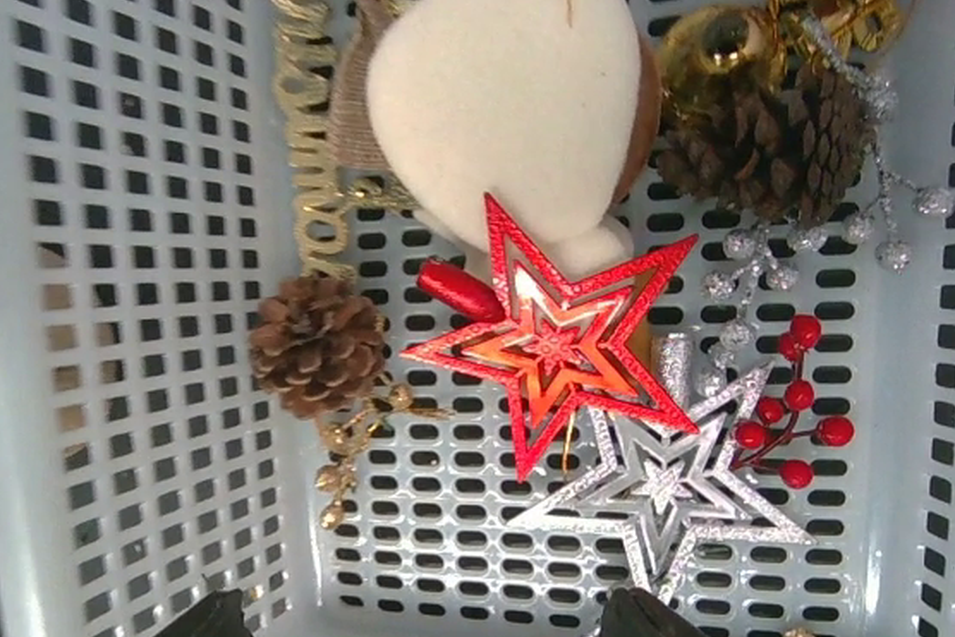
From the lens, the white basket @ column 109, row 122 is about 17.9 cm away.
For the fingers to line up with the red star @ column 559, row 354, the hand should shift 4.0 cm right.
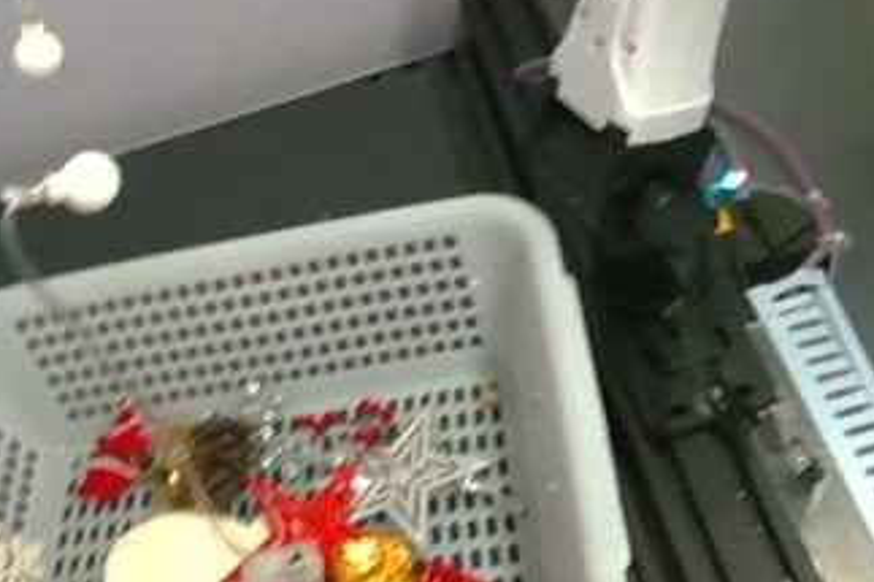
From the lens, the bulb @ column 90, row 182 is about 28.5 cm away.
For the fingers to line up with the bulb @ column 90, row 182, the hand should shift 9.0 cm left.
